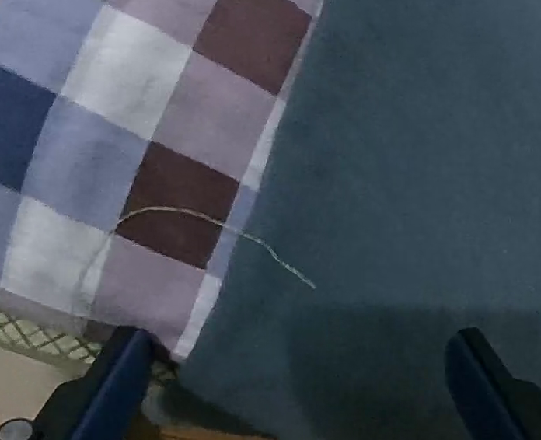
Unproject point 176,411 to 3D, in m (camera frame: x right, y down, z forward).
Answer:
(-0.027, 0.054, 0.127)

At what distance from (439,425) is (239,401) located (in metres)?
0.07

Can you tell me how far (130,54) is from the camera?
101 mm

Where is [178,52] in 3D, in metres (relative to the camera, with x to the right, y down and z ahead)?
(-0.022, -0.039, 0.105)

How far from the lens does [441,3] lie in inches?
4.74

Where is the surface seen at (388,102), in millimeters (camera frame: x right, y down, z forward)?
(31, -31, 120)

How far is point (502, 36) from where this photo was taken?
5.15 inches

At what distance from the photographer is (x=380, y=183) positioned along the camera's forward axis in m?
0.12

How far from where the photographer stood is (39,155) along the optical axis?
0.10m

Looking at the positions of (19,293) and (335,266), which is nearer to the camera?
(19,293)

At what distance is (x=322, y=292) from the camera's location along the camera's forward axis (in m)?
0.12

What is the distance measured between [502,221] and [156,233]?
10.2 cm

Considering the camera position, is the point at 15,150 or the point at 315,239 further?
the point at 315,239

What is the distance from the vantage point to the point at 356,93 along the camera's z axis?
0.386 ft

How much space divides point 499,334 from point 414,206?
58 mm

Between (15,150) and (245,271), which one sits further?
(245,271)

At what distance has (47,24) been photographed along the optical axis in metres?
0.09

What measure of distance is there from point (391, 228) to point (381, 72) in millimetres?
42

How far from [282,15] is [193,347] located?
87 millimetres

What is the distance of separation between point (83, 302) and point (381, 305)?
7.8cm

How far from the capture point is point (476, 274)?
0.14 metres
